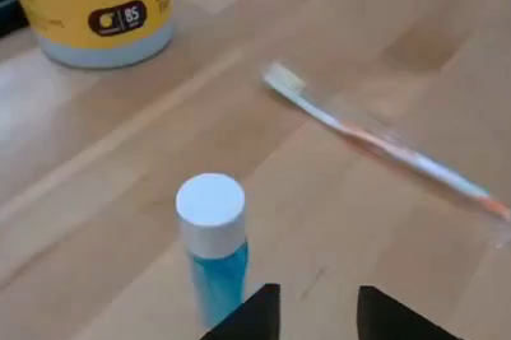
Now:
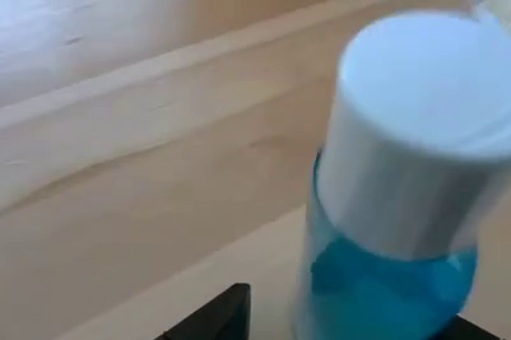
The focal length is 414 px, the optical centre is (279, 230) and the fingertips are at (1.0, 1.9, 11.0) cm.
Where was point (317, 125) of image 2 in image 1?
[174, 189]
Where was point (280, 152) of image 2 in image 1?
[156, 210]
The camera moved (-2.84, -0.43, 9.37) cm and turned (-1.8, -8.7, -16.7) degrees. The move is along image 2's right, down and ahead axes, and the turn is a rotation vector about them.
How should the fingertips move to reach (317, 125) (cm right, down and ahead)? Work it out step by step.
In image 1: (174, 189)
Lens distortion: small
Without the rotation = (174, 189) rotated by (1.8, 8.7, 16.7) degrees = (255, 158)
Shift in x = 255 - 317 = -62 px
Pixels from centre = 255 - 279 = -24 px
Depth = (focal length * move right - pixels from centre * move ahead) / shift = (414 * (-2.84) - (-24) * 9.37) / (-62) = (-1175.76 - (-224.88)) / (-62) = -950.88 / (-62) = 15.3 cm
Right of the camera = (x - centre x) * depth / focal length = (317 - 279) * 15.3 / 414 = 1.4 cm
Down from the camera = (y - centre y) * depth / focal length = (125 - 230) * 15.3 / 414 = -3.9 cm
From the fingertips = (right, down, depth) - fingertips = (1.4, -3.9, 15.3) - (1.0, 1.9, 11.0) = (0.4, -5.8, 4.3) cm
Would the fingertips close on that exact spot? no
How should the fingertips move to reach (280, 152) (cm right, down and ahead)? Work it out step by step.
In image 1: (156, 210)
Lens distortion: small
Without the rotation = (156, 210) rotated by (1.8, 8.7, 16.7) degrees = (233, 173)
Shift in x = 233 - 280 = -47 px
Pixels from centre = 233 - 279 = -46 px
Depth = (focal length * move right - pixels from centre * move ahead) / shift = (414 * (-2.84) - (-46) * 9.37) / (-47) = (-1175.76 - (-431.02)) / (-47) = -744.74 / (-47) = 15.8 cm
Right of the camera = (x - centre x) * depth / focal length = (280 - 279) * 15.8 / 414 = 0.0 cm
Down from the camera = (y - centre y) * depth / focal length = (152 - 230) * 15.8 / 414 = -3.0 cm
From the fingertips = (right, down, depth) - fingertips = (0.0, -3.0, 15.8) - (1.0, 1.9, 11.0) = (-1.0, -4.9, 4.8) cm
Would the fingertips close on that exact spot? no
